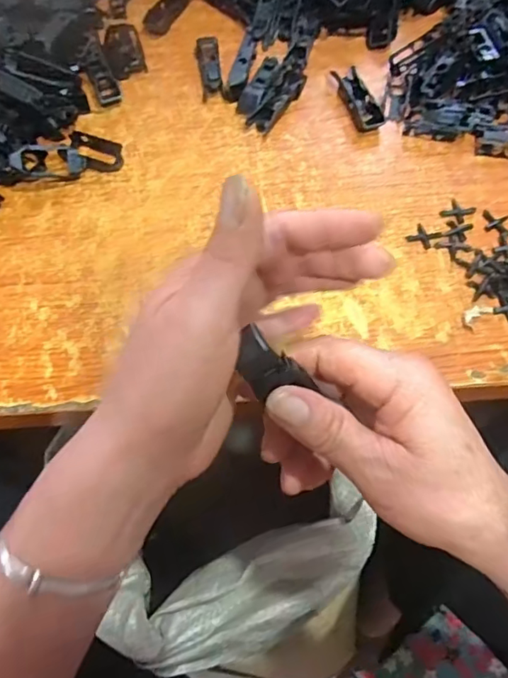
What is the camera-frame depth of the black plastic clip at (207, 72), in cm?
43.8
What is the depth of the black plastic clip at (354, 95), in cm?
41.9
